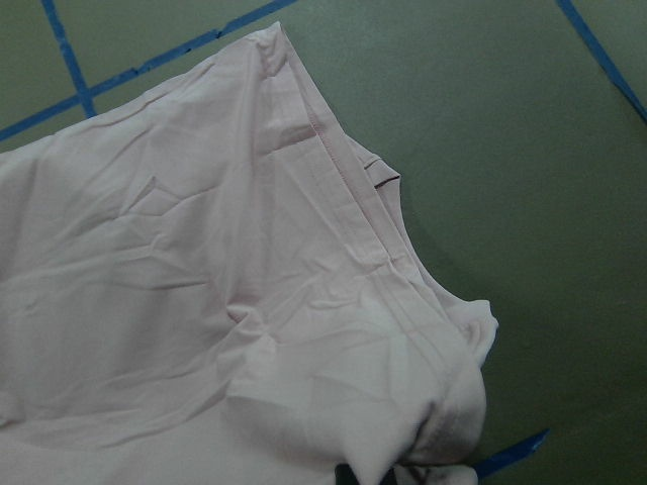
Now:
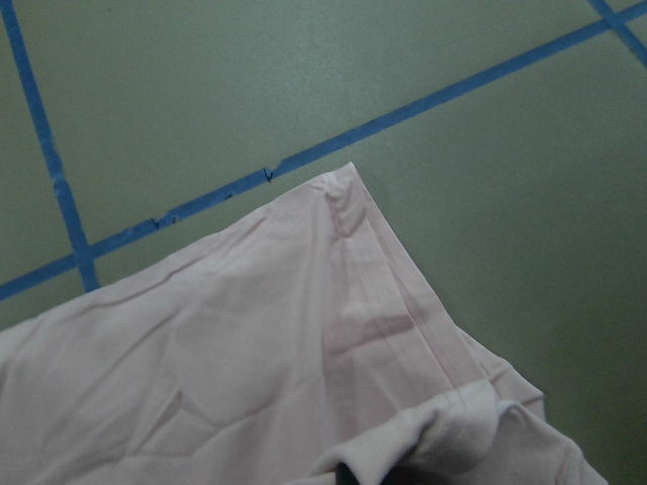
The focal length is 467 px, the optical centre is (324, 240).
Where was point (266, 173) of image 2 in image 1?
[216, 32]
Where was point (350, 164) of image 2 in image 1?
[277, 22]
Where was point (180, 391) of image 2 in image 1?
[154, 176]
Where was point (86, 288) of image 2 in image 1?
[87, 116]
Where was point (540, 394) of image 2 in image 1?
[398, 175]
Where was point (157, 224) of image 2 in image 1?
[136, 72]
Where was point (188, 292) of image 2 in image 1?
[159, 115]
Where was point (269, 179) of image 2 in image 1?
[218, 36]
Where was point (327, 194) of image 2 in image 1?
[257, 44]
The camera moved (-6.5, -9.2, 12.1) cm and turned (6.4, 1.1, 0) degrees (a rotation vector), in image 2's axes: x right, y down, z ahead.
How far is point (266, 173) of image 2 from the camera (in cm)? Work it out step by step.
In image 1: (216, 32)
Lens distortion: small
Corrected for the turn = (216, 32) rotated by (-6.4, -1.1, 0) degrees = (211, 91)
Parallax in y = 91 - 173 = -82 px
Pixels from centre = 91 - 240 = -149 px
Depth = (focal length · move down - pixels from centre · move ahead) / parallax = (467 · (-9.2) - (-149) · 12.1) / (-82) = (-4296.4 - (-1802.9)) / (-82) = -2493.5 / (-82) = 30.4 cm
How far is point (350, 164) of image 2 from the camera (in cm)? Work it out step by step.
In image 1: (277, 22)
Lens distortion: small
Corrected for the turn = (277, 22) rotated by (-6.4, -1.1, 0) degrees = (270, 82)
Parallax in y = 82 - 164 = -82 px
Pixels from centre = 82 - 240 = -158 px
Depth = (focal length · move down - pixels from centre · move ahead) / parallax = (467 · (-9.2) - (-158) · 12.1) / (-82) = (-4296.4 - (-1911.8)) / (-82) = -2384.6 / (-82) = 29.1 cm
